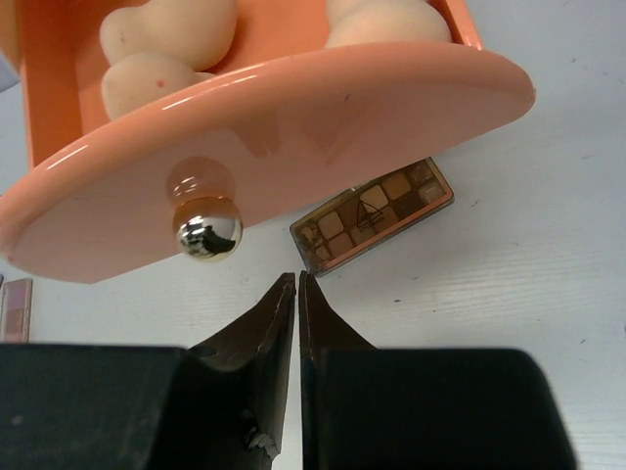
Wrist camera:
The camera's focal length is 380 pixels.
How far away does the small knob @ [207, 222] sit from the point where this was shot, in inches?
4.8 in
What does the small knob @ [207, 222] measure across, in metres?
0.022 m
